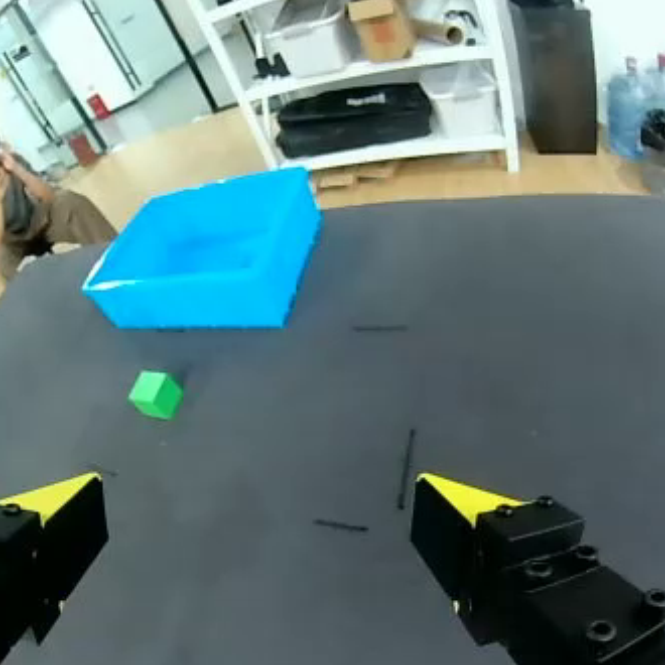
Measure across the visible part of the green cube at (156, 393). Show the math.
True size ≈ 4.5 cm
Opposite edges: (134, 384), (180, 404)
Apparent size = sqrt((180 - 134)^2 + (404 - 384)^2) = 50 px
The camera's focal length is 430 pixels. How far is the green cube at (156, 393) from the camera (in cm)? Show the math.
Distance = focal length * true size / apparent size = 430 * 4.5 / 50 = 38.7 cm
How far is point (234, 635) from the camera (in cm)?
22.2
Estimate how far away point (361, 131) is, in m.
1.68
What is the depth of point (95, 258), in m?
0.65
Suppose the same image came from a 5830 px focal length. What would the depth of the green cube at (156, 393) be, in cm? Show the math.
Distance = focal length * true size / apparent size = 5830 * 4.5 / 50 = 524.7 cm
